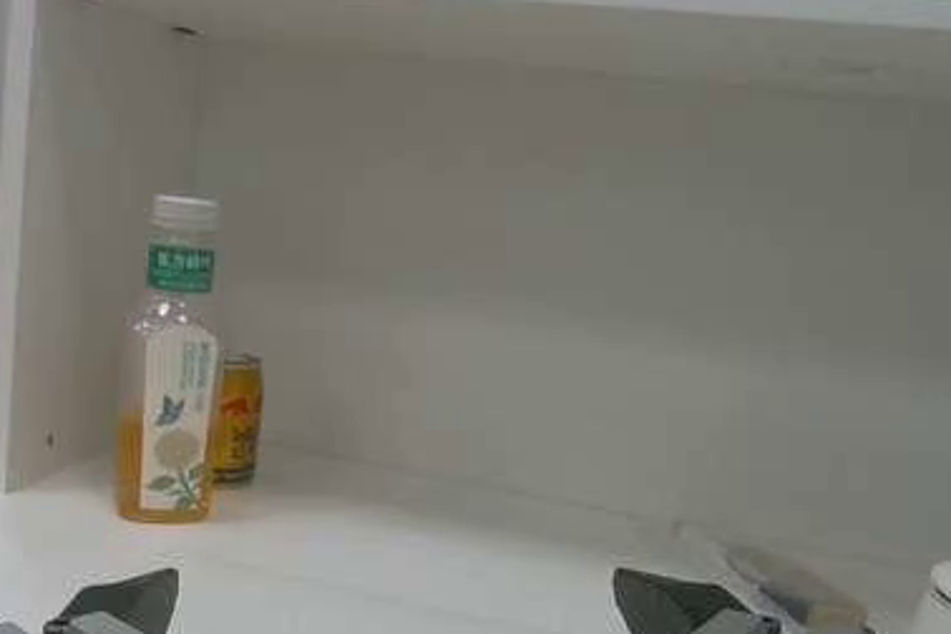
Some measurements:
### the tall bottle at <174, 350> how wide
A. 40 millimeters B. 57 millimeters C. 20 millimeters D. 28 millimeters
B. 57 millimeters

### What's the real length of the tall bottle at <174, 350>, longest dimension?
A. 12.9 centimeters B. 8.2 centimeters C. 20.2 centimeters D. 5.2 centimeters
C. 20.2 centimeters

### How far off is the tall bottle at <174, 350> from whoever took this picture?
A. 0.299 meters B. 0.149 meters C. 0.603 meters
C. 0.603 meters

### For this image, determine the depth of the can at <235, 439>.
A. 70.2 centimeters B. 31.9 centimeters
A. 70.2 centimeters

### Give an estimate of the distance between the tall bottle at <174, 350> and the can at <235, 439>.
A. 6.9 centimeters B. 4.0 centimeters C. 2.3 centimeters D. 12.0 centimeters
D. 12.0 centimeters

